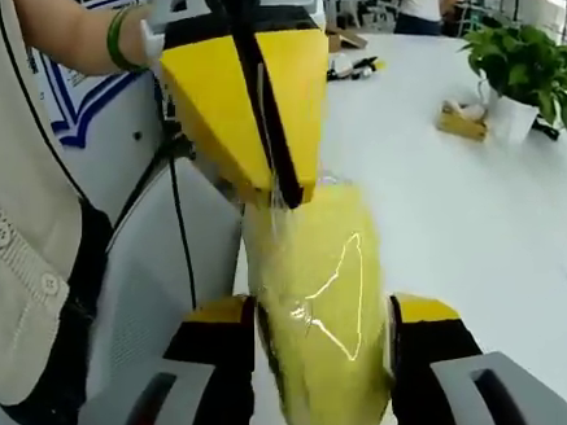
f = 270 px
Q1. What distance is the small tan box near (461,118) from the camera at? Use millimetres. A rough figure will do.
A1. approx. 539 mm

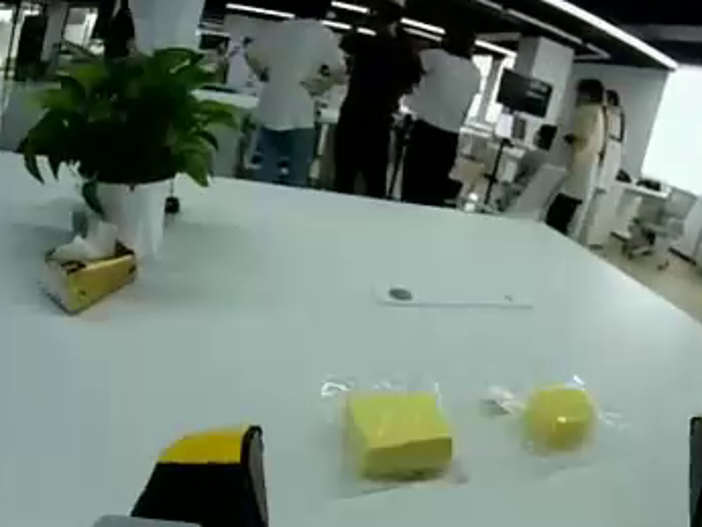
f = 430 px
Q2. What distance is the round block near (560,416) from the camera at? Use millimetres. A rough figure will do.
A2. approx. 403 mm

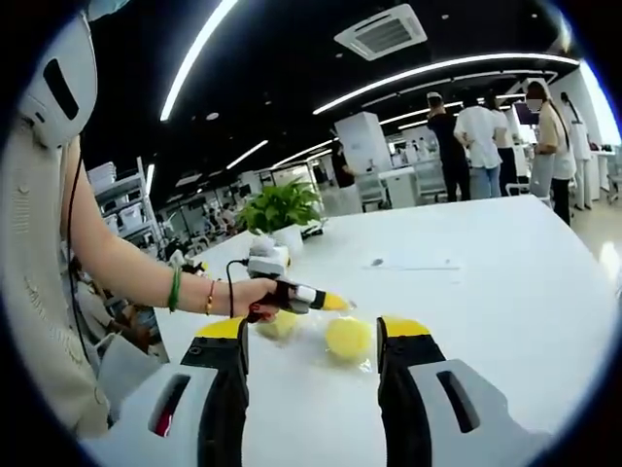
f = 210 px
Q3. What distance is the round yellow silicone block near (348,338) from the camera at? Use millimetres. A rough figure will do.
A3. approx. 293 mm

